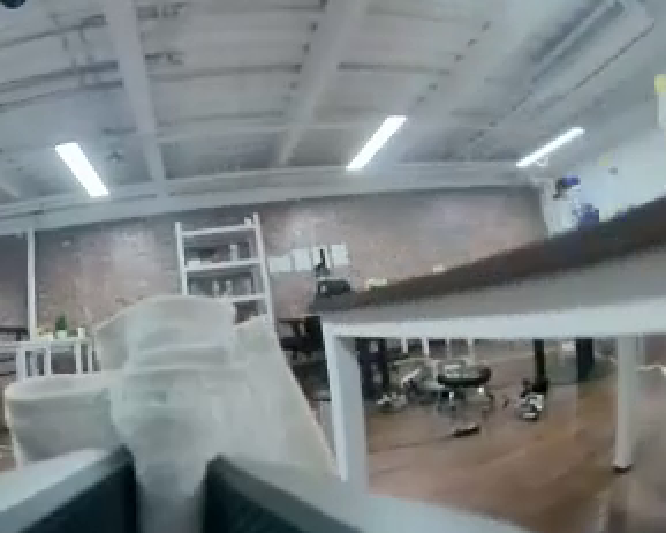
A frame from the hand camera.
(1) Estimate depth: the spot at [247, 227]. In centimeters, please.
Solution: 400.8 cm
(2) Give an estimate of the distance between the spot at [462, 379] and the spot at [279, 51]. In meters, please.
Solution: 2.884 m
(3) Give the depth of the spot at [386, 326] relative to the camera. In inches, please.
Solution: 22.5 in
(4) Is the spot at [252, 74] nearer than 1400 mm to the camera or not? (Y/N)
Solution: N
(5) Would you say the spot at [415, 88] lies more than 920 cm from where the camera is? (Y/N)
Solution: N
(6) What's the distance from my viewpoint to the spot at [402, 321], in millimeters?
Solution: 527 mm
